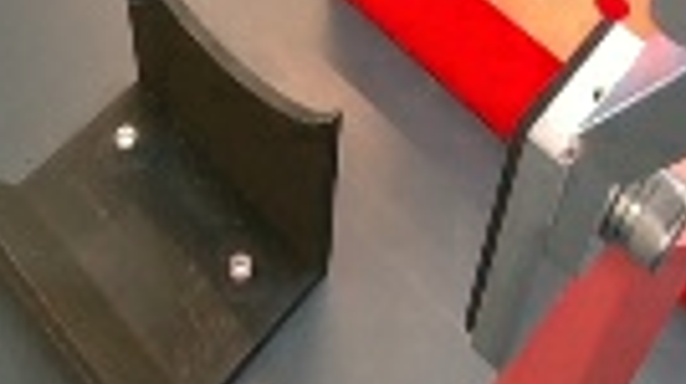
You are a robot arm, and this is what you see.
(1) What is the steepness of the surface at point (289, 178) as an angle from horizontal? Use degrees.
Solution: 90 deg.
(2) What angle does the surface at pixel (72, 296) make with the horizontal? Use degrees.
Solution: 51 deg.
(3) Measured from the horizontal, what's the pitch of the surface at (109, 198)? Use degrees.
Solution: 0 deg.
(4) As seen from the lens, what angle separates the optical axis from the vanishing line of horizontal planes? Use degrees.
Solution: 50 deg.
